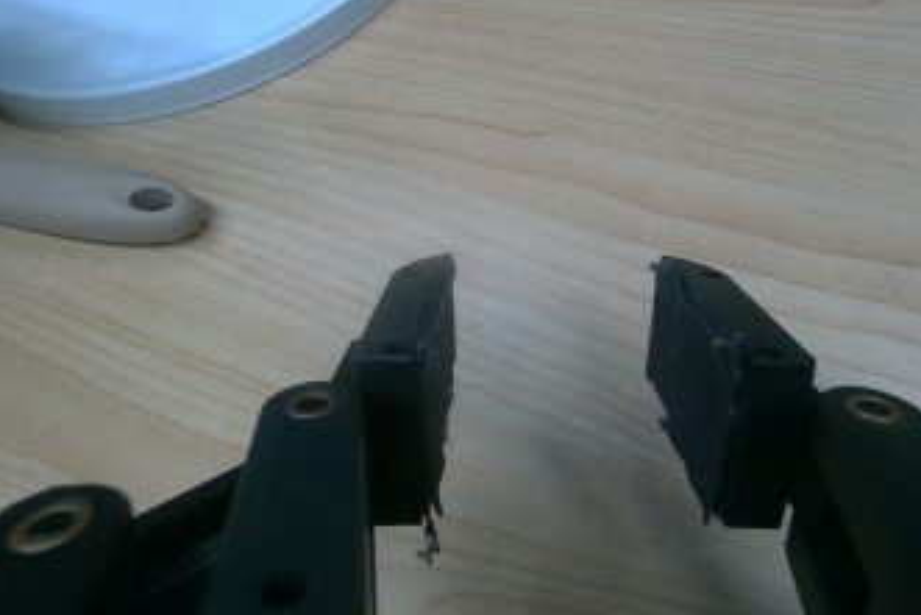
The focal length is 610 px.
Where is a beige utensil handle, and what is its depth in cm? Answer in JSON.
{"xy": [84, 201], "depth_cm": 17.4}
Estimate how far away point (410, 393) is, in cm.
7.6
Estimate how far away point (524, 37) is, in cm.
21.6
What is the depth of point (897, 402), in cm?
7.0
